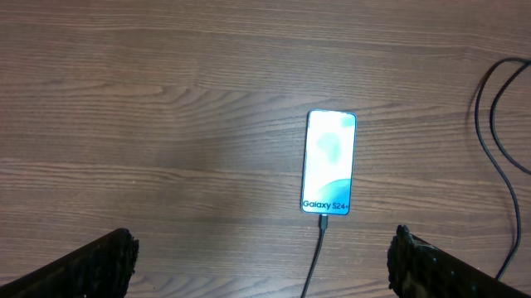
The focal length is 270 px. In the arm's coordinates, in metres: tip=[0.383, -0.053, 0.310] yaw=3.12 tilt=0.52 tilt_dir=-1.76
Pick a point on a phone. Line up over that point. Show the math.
Phone: pixel (330, 131)
Spot straight below the gripper: (246, 182)
Offset right in the image ≈ 0.127 m
Offset up in the image ≈ 0.079 m
Image right, in the arm's axes = (cos(yaw), sin(yaw)) = (cos(3.12), sin(3.12)) = (-1.000, 0.022)
Image up, in the arm's axes = (-sin(yaw), cos(yaw)) = (-0.022, -1.000)
Move = offset right × image right + offset up × image up = 0.127 × (-1.000, 0.022) + 0.079 × (-0.022, -1.000) = (-0.129, -0.076) m
Target = tip + move = (0.383, -0.053) + (-0.129, -0.076) = (0.254, -0.129) m
Length of the move = √((-0.129)² + (-0.076)²) = 0.150 m
Already lined up (within 0.02 m)? 0.150 ≥ 0.02, so no
